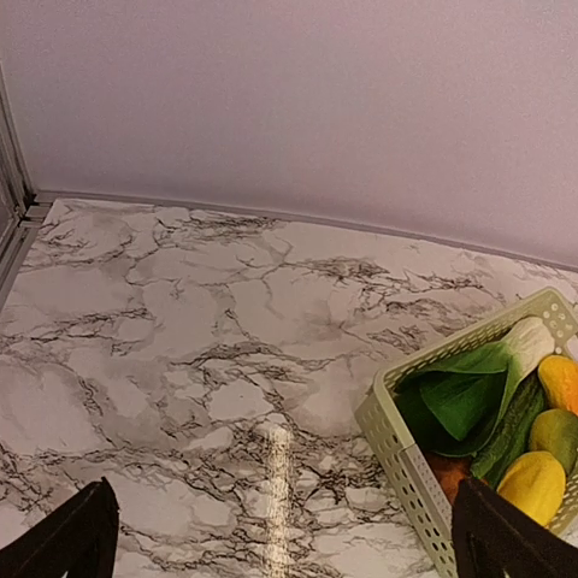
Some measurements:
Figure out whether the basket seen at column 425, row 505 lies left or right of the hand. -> Right
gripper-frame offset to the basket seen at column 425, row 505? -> 4.3 in to the right, 6.6 in down, 4.5 in forward
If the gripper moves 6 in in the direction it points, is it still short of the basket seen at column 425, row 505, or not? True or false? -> False
